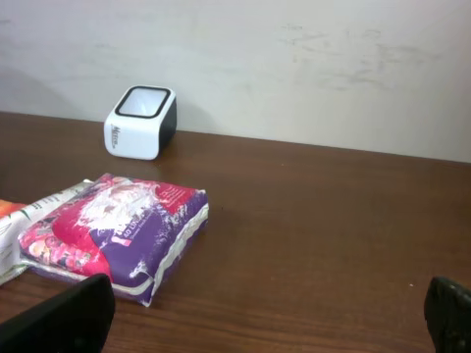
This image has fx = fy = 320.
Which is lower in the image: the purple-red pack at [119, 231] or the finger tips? The finger tips
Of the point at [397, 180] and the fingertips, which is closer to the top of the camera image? The point at [397, 180]
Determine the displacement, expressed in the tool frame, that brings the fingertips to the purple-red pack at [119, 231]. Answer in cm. Left by 13.0 centimetres, then down by 8.8 centimetres, then forward by 15.7 centimetres
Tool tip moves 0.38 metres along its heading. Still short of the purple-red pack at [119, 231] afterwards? Nope
